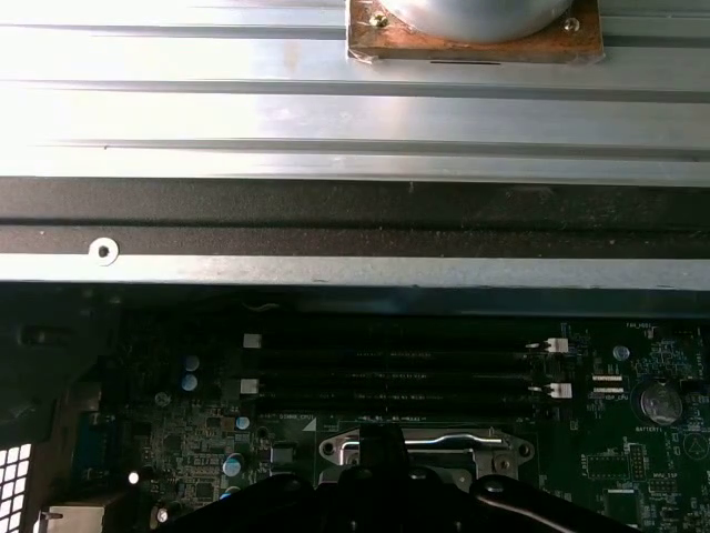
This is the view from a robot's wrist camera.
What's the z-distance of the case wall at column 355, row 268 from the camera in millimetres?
Around 75 millimeters.

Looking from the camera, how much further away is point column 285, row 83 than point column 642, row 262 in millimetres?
Around 198 millimeters.

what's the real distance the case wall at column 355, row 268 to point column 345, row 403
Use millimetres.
Around 152 millimeters.

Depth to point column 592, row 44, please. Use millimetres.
Around 270 millimeters.

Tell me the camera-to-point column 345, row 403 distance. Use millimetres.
Around 213 millimeters.

